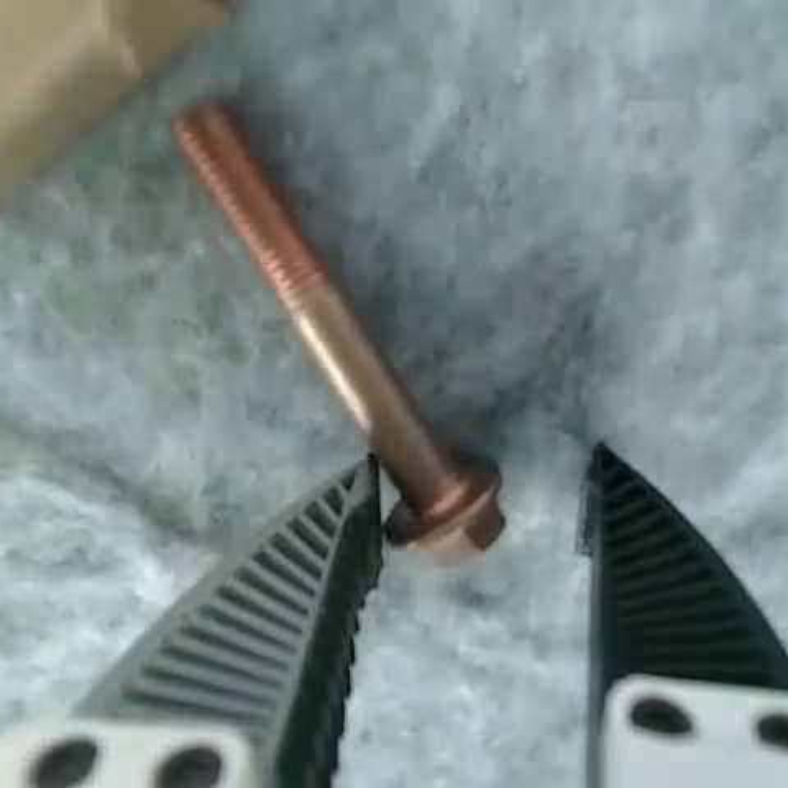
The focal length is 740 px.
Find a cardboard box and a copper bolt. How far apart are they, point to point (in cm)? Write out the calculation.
Cardboard box: at (17, 68), depth ≈ 9.1 cm
Copper bolt: at (330, 337), depth ≈ 10.8 cm
Difference across the image ≈ 4.8 cm
Depth difference = 10.8 − 9.1 = 1.7 cm
Straight-line distance = √(difference across the image² + depth difference²) = √(4.8² + 1.7²) = 5.1 cm
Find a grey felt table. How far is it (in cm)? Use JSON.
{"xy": [755, 247], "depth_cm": 10.8}
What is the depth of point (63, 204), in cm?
10.5
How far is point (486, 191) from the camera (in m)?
0.105
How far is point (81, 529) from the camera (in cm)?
13.1
